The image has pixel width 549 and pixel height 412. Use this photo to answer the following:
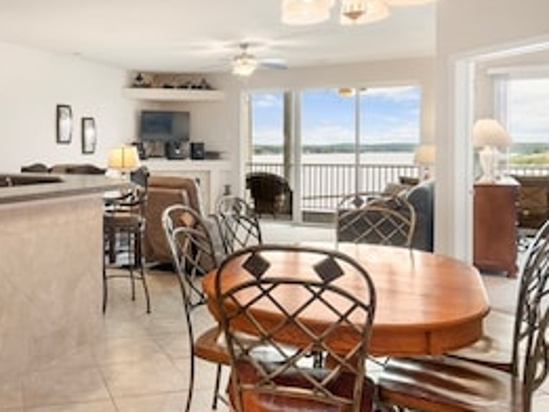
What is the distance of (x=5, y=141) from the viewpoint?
6.21 metres

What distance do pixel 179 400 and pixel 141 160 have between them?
702 centimetres

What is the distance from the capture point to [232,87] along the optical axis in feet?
33.2

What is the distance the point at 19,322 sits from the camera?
9.31 feet

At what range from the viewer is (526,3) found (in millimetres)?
4537

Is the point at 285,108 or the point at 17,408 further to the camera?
the point at 285,108

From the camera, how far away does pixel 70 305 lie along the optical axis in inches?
128

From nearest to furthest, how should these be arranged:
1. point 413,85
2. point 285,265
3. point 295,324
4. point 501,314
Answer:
point 295,324 < point 285,265 < point 501,314 < point 413,85

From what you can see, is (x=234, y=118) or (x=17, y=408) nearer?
(x=17, y=408)

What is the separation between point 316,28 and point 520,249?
3.62 metres

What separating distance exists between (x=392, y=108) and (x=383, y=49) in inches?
64.4

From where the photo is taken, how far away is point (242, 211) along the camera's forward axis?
14.0 feet

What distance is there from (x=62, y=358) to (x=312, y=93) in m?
7.59

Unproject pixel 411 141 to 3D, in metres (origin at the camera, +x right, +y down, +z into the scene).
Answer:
(2.01, -1.06, 9.68)

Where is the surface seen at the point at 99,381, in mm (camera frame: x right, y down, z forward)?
(-964, 964, 2970)

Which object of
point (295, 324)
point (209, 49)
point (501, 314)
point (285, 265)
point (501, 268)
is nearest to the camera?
point (295, 324)

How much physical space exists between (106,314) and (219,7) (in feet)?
10.3

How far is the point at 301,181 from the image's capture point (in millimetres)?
10207

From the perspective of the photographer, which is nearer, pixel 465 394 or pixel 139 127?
pixel 465 394

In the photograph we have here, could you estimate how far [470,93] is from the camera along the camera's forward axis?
508cm

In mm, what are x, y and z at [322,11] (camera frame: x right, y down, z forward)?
(199, -912, 2675)

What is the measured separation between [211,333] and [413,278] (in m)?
0.82

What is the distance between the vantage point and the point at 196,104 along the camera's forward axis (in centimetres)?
1036
